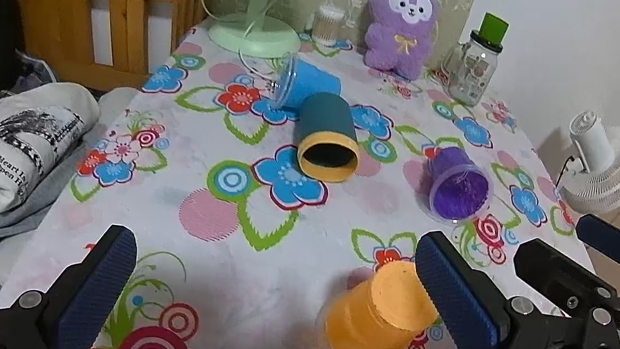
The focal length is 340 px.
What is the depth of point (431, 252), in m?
0.097
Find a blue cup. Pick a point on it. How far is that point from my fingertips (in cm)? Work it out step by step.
Where the fingertips would meet: pixel (272, 218), depth ≈ 13.1 cm
Blue cup: pixel (302, 79), depth ≈ 42.3 cm
Forward = object depth - fingertip depth = 42.3 - 13.1 = 29.2 cm
Right of the fingertips ≈ 3.7 cm
Down from the fingertips ≈ -9.9 cm
Total distance = √(forward² + right² + down²) = √(29.2² + 3.7² + (-9.9)²) = 31.1 cm
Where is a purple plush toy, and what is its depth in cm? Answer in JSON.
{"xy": [402, 5], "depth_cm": 57.3}
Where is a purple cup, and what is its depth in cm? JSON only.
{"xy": [460, 190], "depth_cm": 37.7}
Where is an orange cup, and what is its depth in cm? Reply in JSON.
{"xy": [375, 319], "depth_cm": 17.7}
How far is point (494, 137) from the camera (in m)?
0.529
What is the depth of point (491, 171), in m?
0.444
